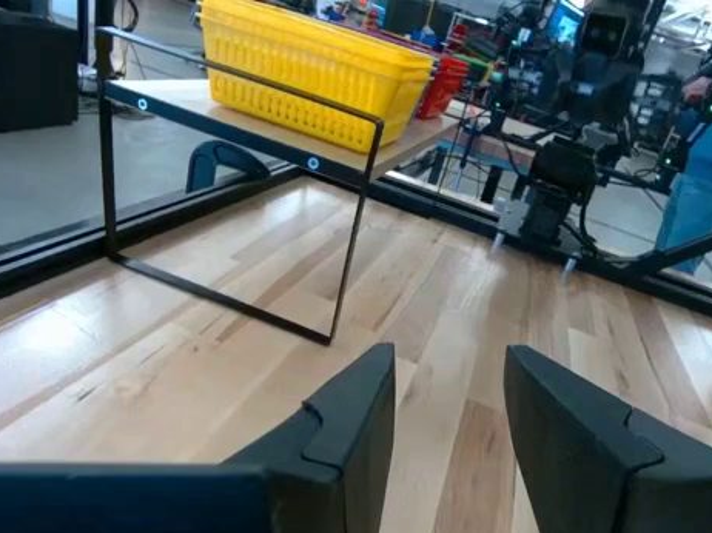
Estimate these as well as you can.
1. Estimate how much forward motion is left before the fingertips draw even with the yellow basket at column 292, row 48. Answer in inches. Number only.
10.4
2. Estimate how much forward motion is left before the fingertips draw even with the shelf plank at column 185, row 93. Answer in inches. Number only.
11.6
3. Could you tell me how far to the left or right the yellow basket is from the fingers? Answer in inches.
3.6 left
4. left or right of the jaws: the shelf plank at column 185, row 93
left
5. Determine the vertical component, in the gripper camera image, of the shelf plank at column 185, row 93's offset from the gripper's pointing line. Answer in inches.
2.4 up
